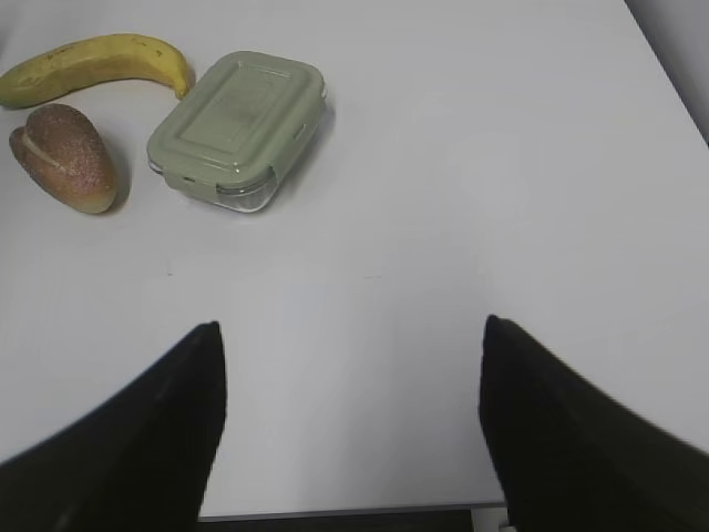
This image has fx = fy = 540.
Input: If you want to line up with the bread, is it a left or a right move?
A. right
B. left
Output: B.
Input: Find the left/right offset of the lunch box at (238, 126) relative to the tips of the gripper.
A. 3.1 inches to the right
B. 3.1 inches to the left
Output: B.
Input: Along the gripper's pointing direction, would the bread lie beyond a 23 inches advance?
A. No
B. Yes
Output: A.
